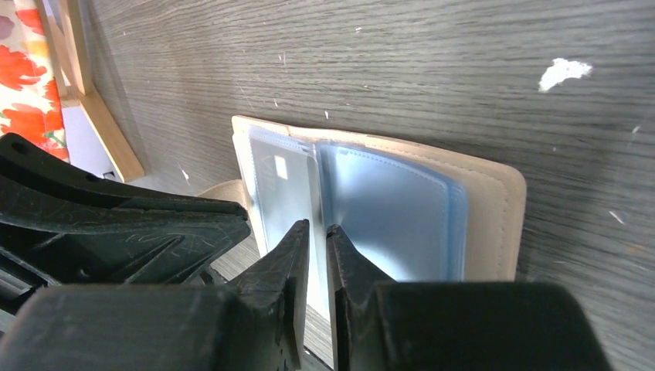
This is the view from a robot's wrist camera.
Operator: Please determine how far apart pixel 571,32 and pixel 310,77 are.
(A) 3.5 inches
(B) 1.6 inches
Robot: (A)
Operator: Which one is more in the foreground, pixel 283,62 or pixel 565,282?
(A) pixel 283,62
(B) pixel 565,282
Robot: (B)
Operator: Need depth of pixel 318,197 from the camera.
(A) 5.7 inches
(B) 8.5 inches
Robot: (A)
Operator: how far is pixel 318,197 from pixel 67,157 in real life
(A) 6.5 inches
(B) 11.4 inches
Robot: (B)
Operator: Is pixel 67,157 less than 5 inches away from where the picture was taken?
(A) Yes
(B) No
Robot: (B)
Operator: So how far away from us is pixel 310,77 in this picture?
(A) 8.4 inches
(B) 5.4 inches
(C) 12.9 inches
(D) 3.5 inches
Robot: (B)
